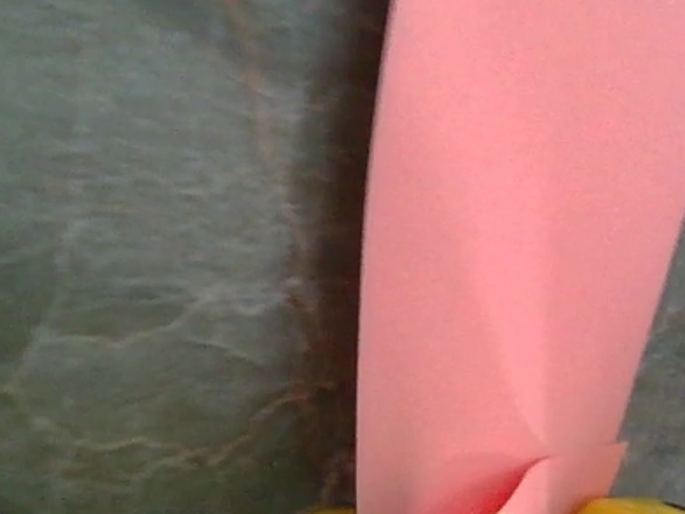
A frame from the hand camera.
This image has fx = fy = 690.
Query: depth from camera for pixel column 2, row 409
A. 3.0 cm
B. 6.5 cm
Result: B
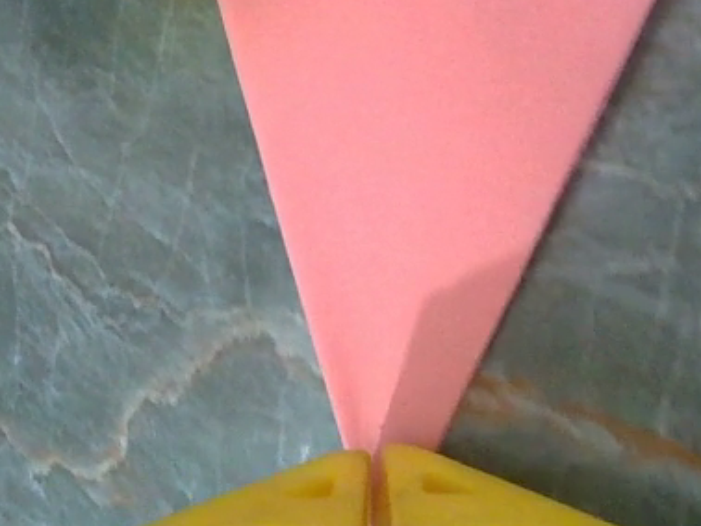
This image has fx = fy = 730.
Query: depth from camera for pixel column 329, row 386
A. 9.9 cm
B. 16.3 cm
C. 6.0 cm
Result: A
